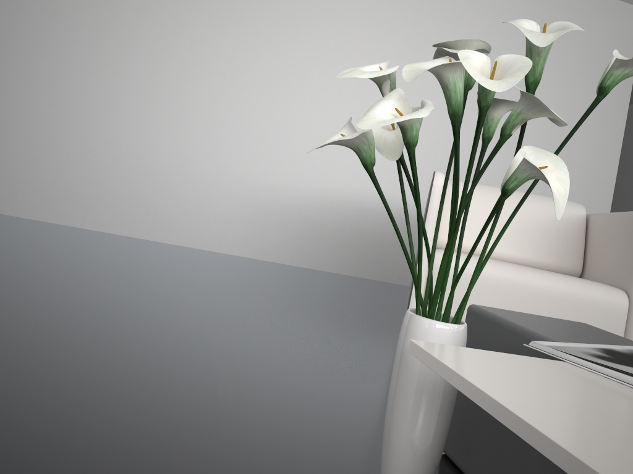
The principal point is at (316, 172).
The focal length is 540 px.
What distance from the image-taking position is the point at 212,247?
3.61m

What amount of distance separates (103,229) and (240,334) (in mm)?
2065

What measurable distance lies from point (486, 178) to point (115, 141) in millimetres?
2617

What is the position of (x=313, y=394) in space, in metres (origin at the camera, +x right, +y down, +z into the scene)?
(-0.01, 0.54, 1.32)

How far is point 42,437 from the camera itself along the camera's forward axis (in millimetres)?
878

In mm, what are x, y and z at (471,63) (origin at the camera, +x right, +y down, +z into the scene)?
(188, -131, 659)

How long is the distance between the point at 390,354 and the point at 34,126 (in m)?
2.67

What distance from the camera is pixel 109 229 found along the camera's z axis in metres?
3.47

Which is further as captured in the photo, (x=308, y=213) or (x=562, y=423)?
(x=308, y=213)

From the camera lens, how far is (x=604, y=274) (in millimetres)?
2078

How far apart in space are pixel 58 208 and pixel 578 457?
3.50 metres

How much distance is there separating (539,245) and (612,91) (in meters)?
2.52

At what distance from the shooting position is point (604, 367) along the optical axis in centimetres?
71

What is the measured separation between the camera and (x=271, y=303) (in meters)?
2.30

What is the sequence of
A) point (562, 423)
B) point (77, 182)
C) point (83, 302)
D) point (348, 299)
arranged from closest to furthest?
1. point (562, 423)
2. point (83, 302)
3. point (348, 299)
4. point (77, 182)

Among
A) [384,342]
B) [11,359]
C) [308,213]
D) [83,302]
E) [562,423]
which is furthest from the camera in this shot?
[308,213]

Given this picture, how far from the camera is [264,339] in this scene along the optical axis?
173cm

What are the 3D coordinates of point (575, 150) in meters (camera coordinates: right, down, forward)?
(2.00, -0.17, 4.20)

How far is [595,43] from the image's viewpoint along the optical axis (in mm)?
4252

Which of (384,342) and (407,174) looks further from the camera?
(384,342)

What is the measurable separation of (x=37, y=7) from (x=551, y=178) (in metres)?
3.50

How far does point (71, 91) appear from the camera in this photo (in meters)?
3.43

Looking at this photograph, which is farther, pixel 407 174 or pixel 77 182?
pixel 77 182
